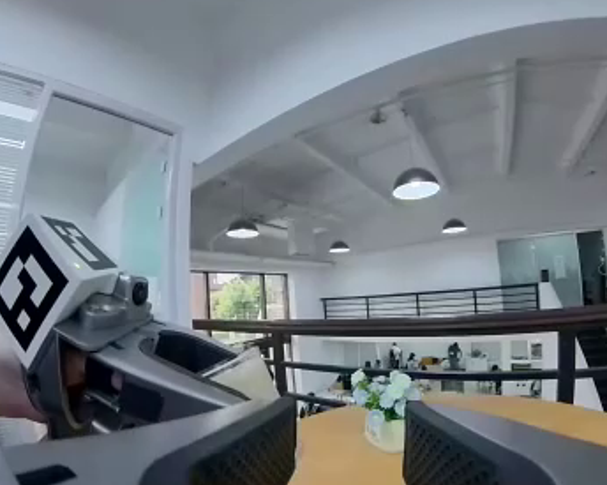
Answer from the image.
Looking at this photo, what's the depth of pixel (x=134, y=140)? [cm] 176.3 centimetres
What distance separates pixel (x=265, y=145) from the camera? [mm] 1837 millimetres
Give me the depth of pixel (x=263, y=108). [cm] 166.1 centimetres
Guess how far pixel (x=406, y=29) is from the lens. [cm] 111.1 centimetres
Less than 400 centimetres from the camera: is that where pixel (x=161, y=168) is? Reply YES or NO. YES
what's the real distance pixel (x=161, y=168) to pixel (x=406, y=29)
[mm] 1777 millimetres
